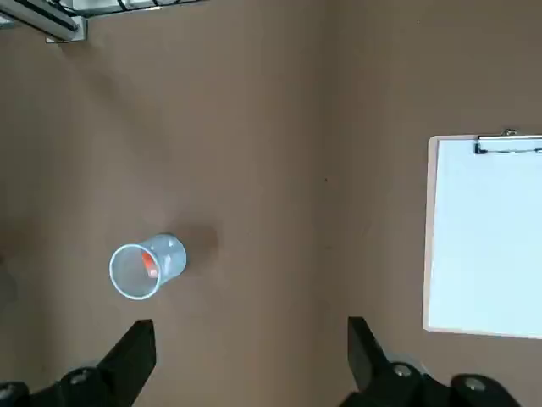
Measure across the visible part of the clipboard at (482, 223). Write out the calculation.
True size ≈ 31.0 cm
Edge pixels: (482, 136), (482, 335)
Size in the image = 335 - 136 = 199 px
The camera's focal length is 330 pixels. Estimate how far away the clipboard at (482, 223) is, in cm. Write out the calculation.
Depth = focal length · true size / size in the image = 330 · 31.0 / 199 = 51.4 cm
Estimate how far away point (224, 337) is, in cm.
59.7
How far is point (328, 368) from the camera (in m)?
0.565
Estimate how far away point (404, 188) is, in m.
0.514
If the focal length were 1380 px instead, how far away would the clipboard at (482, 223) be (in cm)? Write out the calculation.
Depth = focal length · true size / size in the image = 1380 · 31.0 / 199 = 215.0 cm
